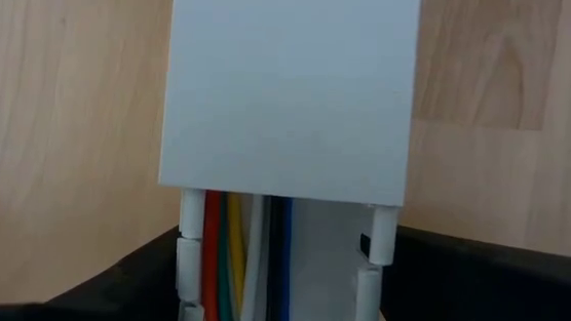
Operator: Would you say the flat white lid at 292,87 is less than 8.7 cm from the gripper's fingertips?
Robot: yes
